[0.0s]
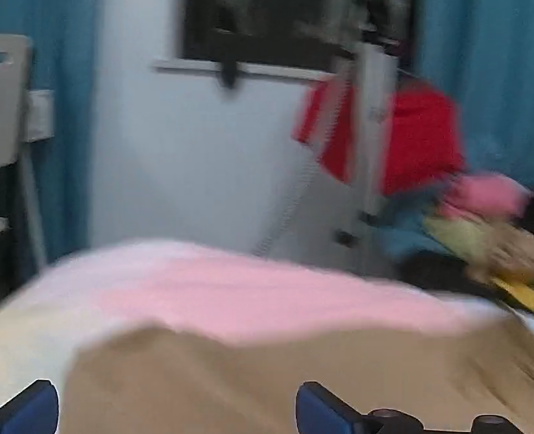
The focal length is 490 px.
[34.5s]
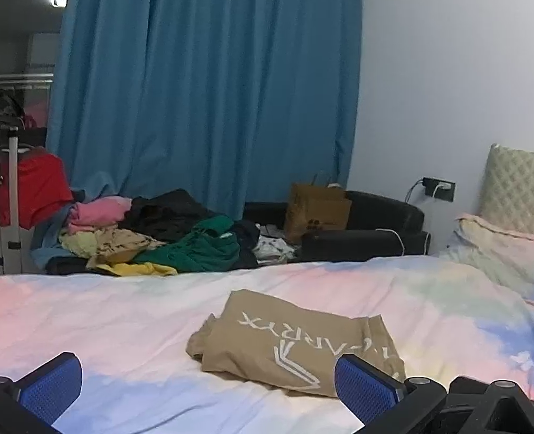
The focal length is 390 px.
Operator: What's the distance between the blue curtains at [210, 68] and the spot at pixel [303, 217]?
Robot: 88.3 cm.
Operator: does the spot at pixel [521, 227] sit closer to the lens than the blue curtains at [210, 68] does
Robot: Yes.
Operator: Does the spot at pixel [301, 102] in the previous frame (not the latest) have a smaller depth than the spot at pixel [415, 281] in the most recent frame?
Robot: No.
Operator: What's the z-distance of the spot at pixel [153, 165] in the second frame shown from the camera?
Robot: 184.2 cm.
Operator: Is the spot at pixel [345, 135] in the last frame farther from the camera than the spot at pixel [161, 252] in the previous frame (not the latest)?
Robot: Yes.
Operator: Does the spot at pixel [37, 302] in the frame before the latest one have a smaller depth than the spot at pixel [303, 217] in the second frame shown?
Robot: Yes.
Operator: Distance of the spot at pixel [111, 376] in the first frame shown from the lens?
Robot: 23.9 cm.
